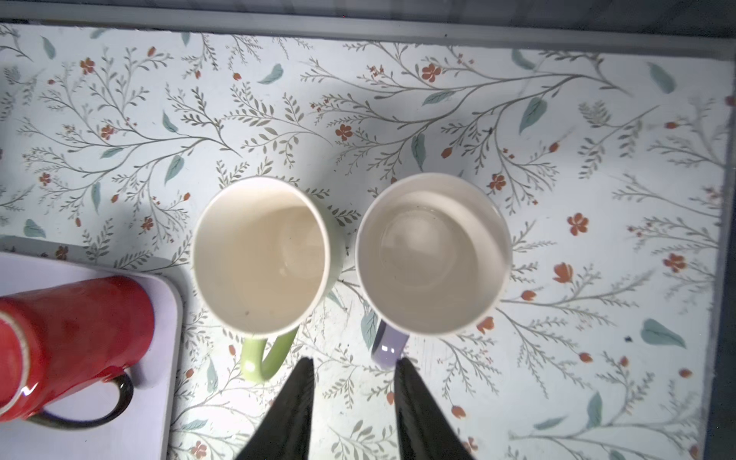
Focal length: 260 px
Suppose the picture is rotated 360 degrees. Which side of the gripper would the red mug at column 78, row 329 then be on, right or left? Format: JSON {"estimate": "left"}
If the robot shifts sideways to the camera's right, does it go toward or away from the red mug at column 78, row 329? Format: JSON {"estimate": "away from"}
